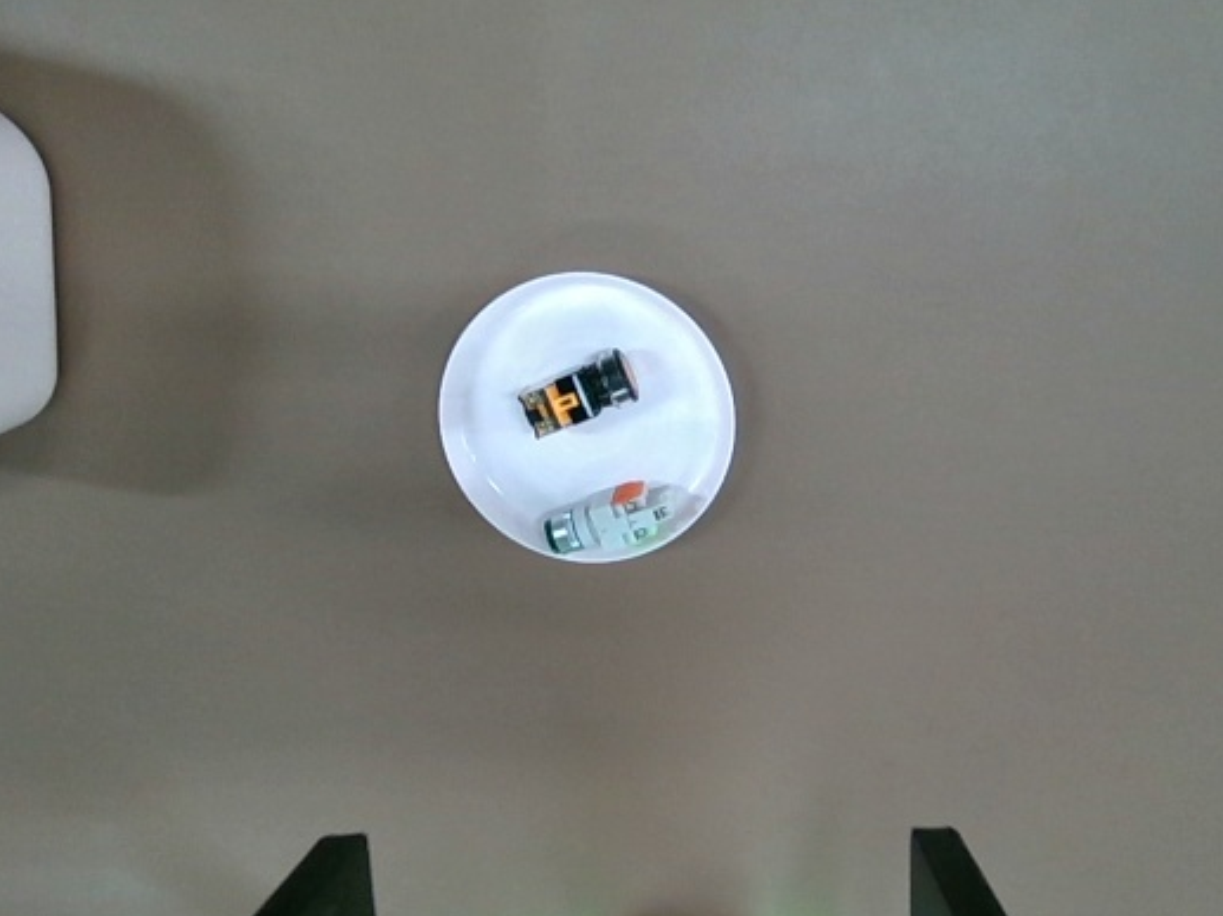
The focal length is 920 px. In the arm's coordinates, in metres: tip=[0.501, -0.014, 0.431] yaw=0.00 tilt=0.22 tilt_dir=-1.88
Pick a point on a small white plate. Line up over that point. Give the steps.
Small white plate: pixel (545, 327)
Going straight down, the gripper lands at: (721, 394)
Offset right in the image: about -0.107 m
Offset up in the image: about 0.042 m
Image right, in the arm's axes = (cos(yaw), sin(yaw)) = (cos(0.00), sin(0.00)) = (1.000, 0.000)
Image up, in the arm's axes = (-sin(yaw), cos(yaw)) = (0.000, 1.000)
Move = offset right * image right + offset up * image up = -0.107 * (1.000, 0.000) + 0.042 * (0.000, 1.000) = (-0.107, 0.042) m
New position = tip + move = (0.501, -0.014) + (-0.107, 0.042) = (0.394, 0.028) m
Length of the move = sqrt((-0.107)^2 + 0.042^2) = 0.115 m
Lined up before the move (within 0.02 m)? 0.115 >= 0.02, so no
